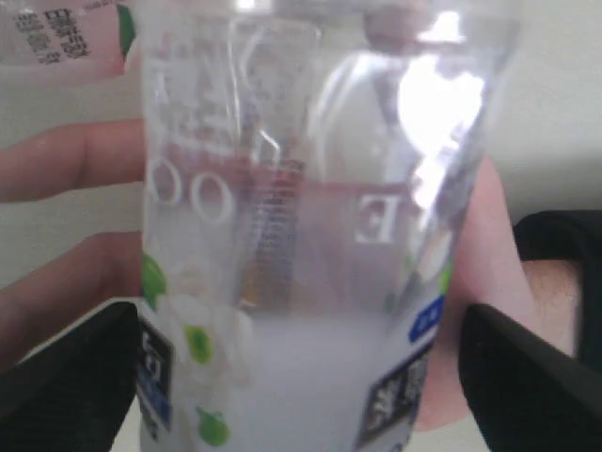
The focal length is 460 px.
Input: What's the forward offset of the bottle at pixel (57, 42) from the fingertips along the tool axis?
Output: 2.0 centimetres from the fingertips.
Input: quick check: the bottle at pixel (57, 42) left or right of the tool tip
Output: Should be left.
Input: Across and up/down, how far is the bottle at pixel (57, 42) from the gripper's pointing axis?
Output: Move 5.8 centimetres to the left and 7.0 centimetres up.
